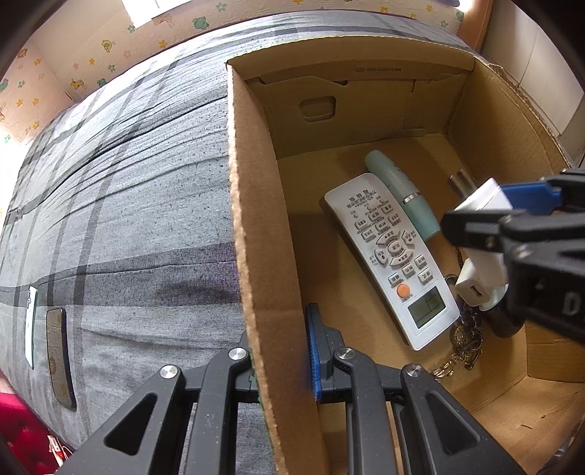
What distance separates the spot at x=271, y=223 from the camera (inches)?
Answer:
3.5 in
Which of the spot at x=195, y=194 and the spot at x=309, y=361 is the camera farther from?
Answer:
the spot at x=195, y=194
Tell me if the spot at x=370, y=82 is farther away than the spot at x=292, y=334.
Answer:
yes
